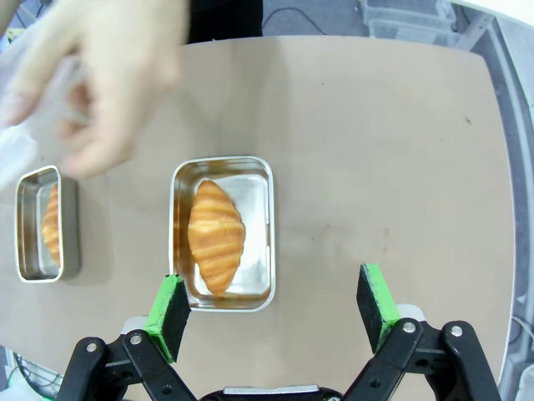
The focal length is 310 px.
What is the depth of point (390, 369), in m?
0.073
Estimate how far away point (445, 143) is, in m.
0.383
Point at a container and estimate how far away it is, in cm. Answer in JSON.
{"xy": [36, 265], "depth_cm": 42.8}
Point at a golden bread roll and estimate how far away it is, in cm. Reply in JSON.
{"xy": [215, 230], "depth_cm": 35.7}
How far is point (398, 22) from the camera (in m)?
1.260
